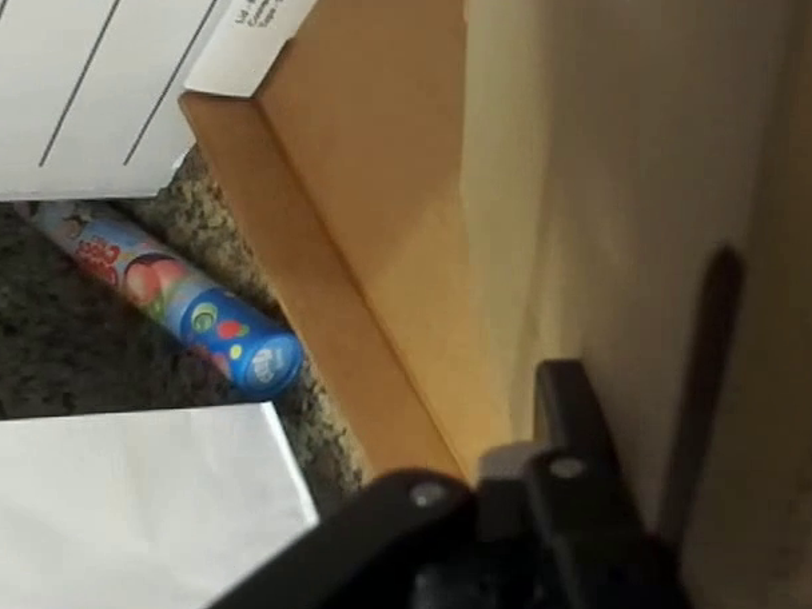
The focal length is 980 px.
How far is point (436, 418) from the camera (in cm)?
41.3
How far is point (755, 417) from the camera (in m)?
0.088
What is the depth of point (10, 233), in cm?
58.0
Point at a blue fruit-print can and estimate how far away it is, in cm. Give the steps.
Position in the image: (176, 306)
Edge pixels: (145, 313), (186, 259)
Size in the image = √((186 - 145)² + (313 - 259)²) = 68 px
True size ≈ 3.3 cm
Distance from the camera = focal length × true size / size in the image = 980 × 3.3 / 68 = 47.6 cm
